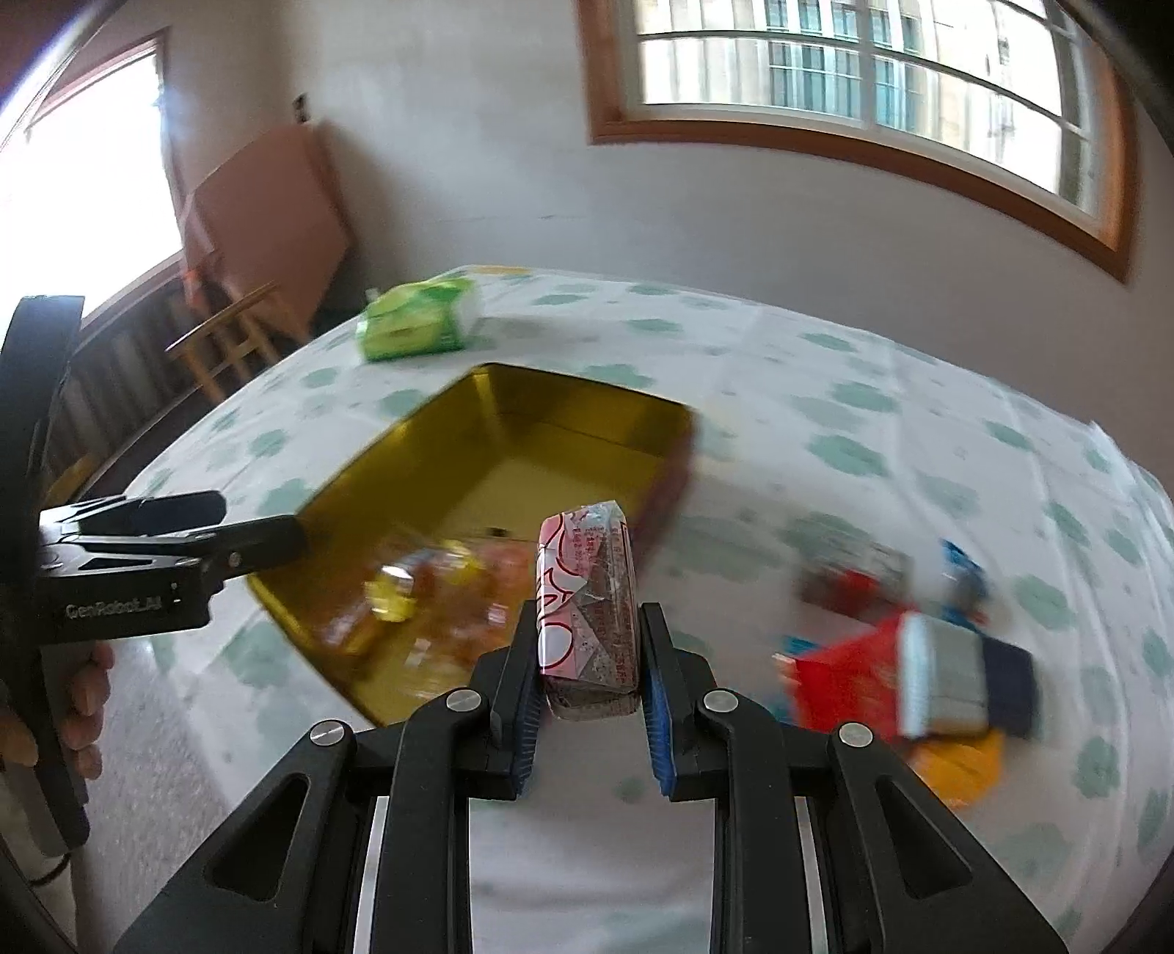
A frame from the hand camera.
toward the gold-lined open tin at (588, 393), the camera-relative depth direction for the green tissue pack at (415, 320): closer
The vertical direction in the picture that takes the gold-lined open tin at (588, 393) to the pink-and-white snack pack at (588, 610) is down.
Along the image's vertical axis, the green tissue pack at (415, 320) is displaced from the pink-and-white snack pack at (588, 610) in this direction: up.
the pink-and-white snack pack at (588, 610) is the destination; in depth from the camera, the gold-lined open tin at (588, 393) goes closer
